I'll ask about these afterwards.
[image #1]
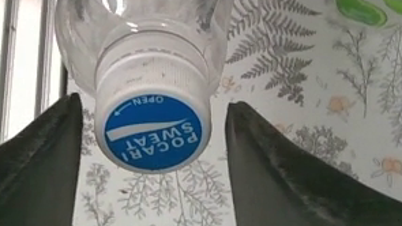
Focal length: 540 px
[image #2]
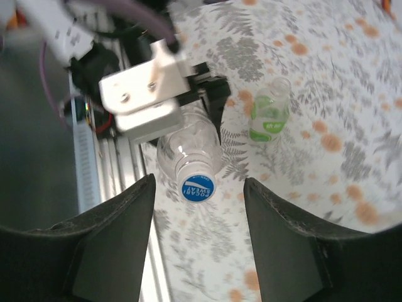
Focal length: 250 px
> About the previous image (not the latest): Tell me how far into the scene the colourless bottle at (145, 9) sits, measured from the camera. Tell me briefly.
148 mm, roughly.
